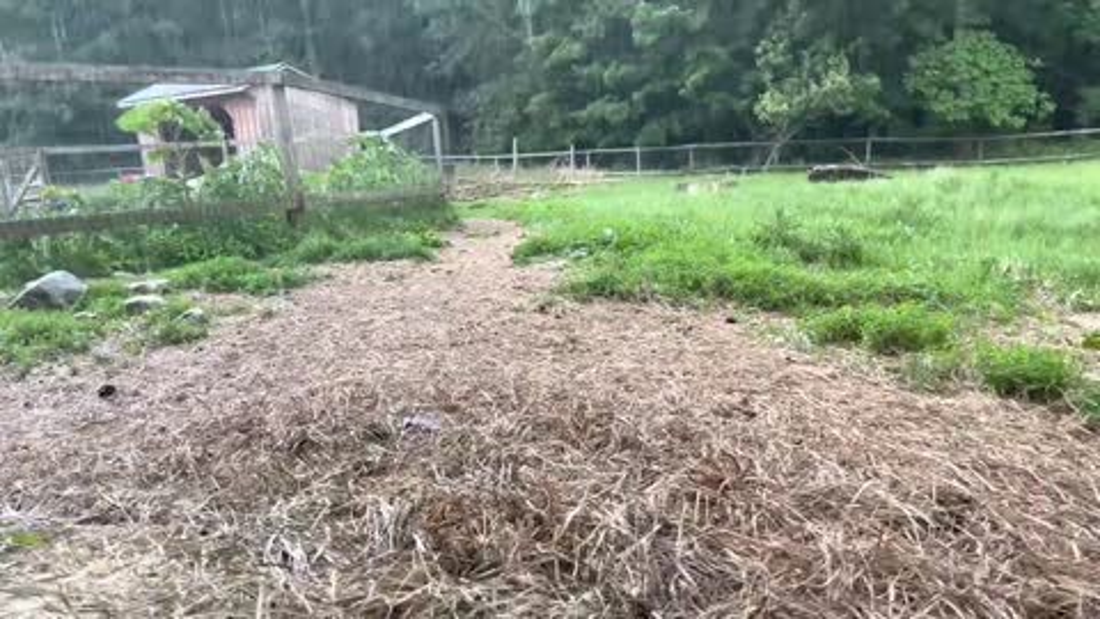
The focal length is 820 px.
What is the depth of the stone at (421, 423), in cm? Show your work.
Opposite edges: (401, 422), (442, 424)
Physical span ≈ 13.0 cm
Apparent span = sqrt((442 - 401)^2 + (424 - 422)^2) = 41 px
Distance = focal length * physical span / apparent span = 820 * 13.0 / 41 = 260.0 cm
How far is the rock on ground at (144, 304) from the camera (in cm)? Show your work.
Opposite edges: (122, 308), (163, 297)
Physical span ≈ 24.9 cm
Apparent span = sqrt((163 - 122)^2 + (308 - 297)^2) = 42 px
Distance = focal length * physical span / apparent span = 820 * 24.9 / 42 = 486.1 cm
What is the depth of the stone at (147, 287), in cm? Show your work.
Opposite edges: (126, 287), (168, 285)
Physical span ≈ 28.8 cm
Apparent span = sqrt((168 - 126)^2 + (287 - 285)^2) = 42 px
Distance = focal length * physical span / apparent span = 820 * 28.8 / 42 = 562.3 cm
